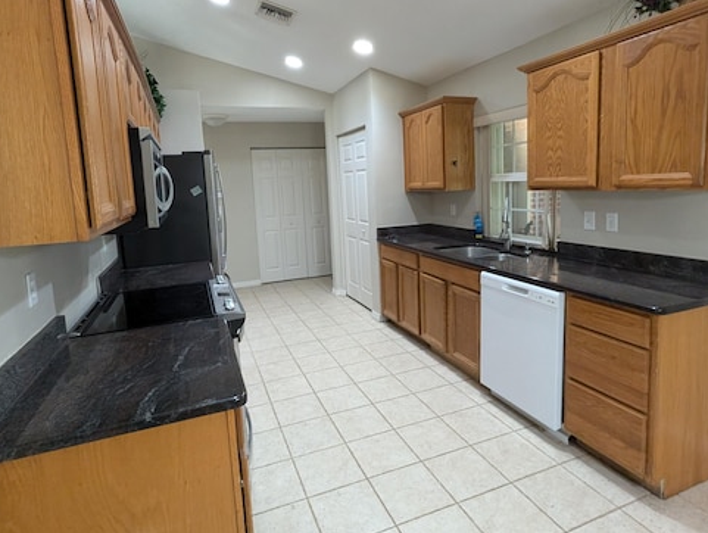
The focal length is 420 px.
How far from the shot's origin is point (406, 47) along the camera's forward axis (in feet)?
11.1

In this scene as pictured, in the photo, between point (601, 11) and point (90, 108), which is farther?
point (601, 11)

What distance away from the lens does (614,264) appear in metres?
2.59

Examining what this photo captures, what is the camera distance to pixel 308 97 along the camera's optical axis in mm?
4886

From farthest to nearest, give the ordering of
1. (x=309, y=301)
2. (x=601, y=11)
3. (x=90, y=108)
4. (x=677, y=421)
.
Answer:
(x=309, y=301), (x=601, y=11), (x=677, y=421), (x=90, y=108)

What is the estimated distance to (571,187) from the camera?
243cm

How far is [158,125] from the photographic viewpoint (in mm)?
3686

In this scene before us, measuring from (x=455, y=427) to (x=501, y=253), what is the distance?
55.7 inches

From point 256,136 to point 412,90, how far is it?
2600 mm

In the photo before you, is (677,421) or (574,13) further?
(574,13)

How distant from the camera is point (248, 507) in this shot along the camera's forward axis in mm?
1274

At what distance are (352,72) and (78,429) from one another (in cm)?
398

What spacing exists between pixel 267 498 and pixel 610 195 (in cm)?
255

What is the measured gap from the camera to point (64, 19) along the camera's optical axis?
94 cm

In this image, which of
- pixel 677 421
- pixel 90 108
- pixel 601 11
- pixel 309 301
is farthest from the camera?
pixel 309 301

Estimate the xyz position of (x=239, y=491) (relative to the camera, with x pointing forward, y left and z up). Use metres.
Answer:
(1.24, 0.33, -0.63)

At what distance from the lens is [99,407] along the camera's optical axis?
1168 millimetres

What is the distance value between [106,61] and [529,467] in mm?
2586

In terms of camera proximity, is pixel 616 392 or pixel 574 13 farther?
pixel 574 13

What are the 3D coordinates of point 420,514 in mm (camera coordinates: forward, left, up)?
(1943, -291, -1084)

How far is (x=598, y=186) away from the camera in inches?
89.7

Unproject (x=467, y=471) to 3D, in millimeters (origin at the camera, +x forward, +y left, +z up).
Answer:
(2207, -570, -1025)

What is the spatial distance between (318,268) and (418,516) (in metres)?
4.87
